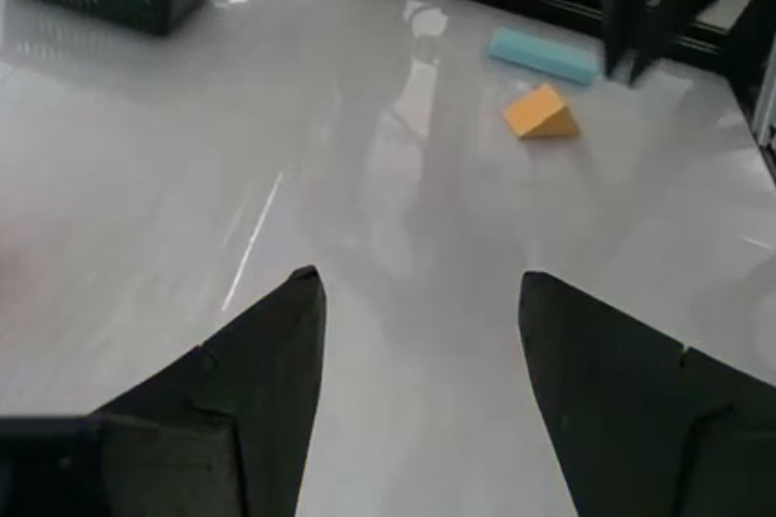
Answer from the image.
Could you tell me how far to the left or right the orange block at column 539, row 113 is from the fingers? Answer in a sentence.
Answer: It comes to 114 millimeters right.
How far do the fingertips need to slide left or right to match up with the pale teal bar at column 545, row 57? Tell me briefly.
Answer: Roughly 137 millimeters right.
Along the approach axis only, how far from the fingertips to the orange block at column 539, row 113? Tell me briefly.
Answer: About 341 millimeters along the axis.
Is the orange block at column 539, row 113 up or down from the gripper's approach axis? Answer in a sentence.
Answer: You'd move down.
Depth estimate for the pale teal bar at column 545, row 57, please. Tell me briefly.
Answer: Close to 508 millimeters.
